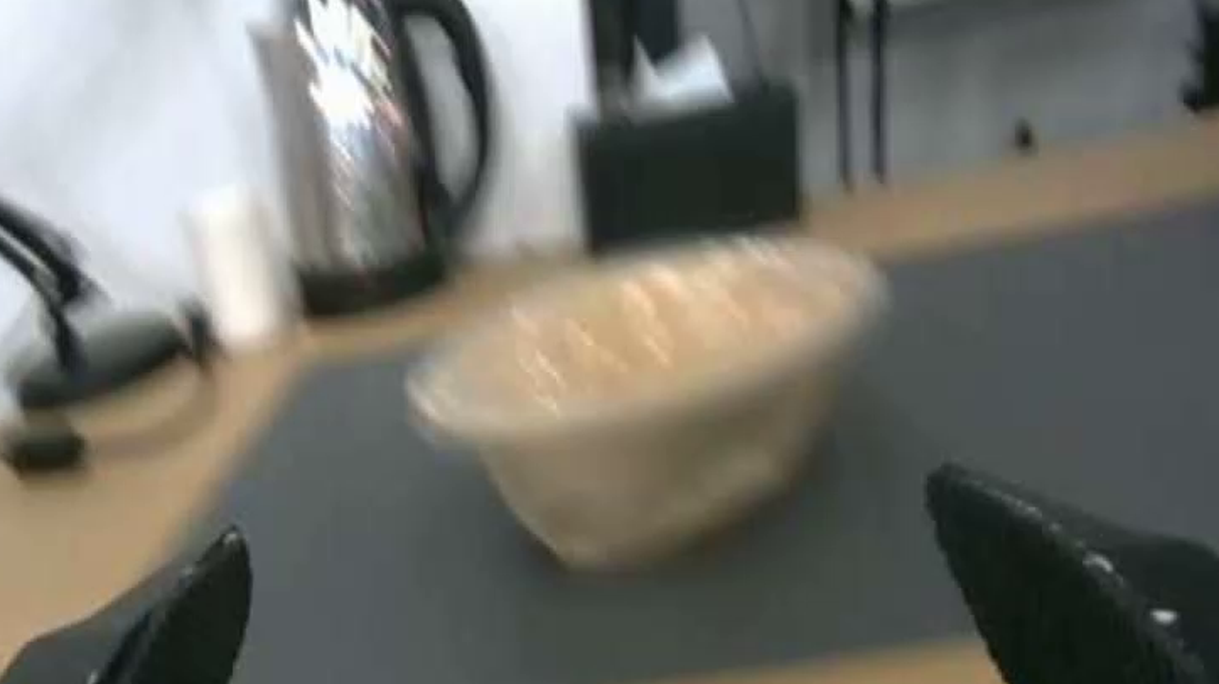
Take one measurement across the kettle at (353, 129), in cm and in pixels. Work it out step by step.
Real size ≈ 19.6 cm
Opposite edges: (276, 143), (490, 107)
Apparent size = √((490 − 276)² + (143 − 107)²) = 217 px
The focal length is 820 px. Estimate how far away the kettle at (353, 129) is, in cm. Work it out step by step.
Distance from the camera = focal length × real size / apparent size = 820 × 19.6 / 217 = 74.1 cm
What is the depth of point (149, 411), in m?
0.64
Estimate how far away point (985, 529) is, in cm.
10.1
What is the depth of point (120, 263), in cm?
88.3
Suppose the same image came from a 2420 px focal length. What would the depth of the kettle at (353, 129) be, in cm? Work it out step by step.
Distance from the camera = focal length × real size / apparent size = 2420 × 19.6 / 217 = 218.6 cm
